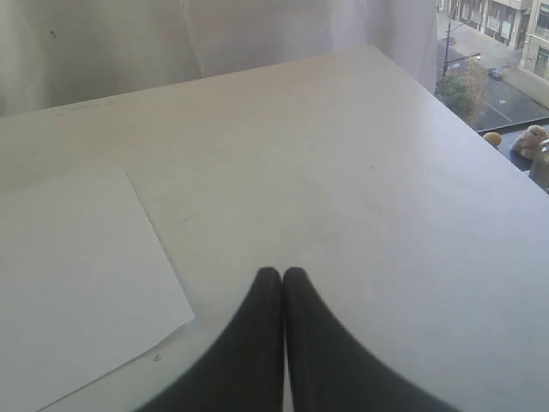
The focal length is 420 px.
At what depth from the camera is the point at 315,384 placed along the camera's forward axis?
0.214 feet

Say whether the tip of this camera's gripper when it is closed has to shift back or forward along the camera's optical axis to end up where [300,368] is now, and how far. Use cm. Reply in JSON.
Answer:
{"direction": "back", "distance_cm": 4.8}

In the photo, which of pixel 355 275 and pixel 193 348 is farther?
pixel 355 275

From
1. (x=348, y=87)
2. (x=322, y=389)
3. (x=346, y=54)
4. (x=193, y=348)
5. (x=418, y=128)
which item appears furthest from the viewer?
(x=346, y=54)

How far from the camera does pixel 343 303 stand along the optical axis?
29.4 cm

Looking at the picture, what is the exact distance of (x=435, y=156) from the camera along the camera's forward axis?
42.1 centimetres

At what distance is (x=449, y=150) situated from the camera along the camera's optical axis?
428mm

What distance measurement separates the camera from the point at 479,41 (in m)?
2.793

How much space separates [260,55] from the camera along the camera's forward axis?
760 millimetres

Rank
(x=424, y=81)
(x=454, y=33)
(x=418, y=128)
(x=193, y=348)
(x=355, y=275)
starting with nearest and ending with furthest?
(x=193, y=348), (x=355, y=275), (x=418, y=128), (x=424, y=81), (x=454, y=33)

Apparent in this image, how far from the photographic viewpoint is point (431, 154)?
1.395ft

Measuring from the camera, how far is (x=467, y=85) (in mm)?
2326

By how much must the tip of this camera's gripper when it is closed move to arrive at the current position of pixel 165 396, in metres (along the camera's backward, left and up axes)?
(0.056, 0.018, 0.002)

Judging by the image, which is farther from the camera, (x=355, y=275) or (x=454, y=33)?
(x=454, y=33)

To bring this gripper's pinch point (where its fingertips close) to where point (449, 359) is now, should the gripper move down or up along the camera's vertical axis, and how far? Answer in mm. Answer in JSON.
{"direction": "down", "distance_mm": 67}

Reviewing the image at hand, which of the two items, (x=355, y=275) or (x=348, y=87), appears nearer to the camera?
(x=355, y=275)

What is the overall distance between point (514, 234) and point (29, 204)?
467mm

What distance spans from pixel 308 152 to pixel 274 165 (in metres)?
0.041

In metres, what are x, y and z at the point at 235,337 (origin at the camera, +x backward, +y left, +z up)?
(-0.082, 0.007, -0.029)

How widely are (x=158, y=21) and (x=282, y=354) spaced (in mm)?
709

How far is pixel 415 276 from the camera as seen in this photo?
303 mm

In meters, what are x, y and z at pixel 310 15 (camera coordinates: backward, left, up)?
(-0.735, -0.065, 0.297)

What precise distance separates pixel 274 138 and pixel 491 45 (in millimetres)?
2736

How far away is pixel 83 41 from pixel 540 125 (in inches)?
62.97

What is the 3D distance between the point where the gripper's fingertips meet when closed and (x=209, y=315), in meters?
0.197

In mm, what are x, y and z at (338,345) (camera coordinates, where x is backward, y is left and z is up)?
(-78, -12, -29)

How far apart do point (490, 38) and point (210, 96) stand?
2.763 metres
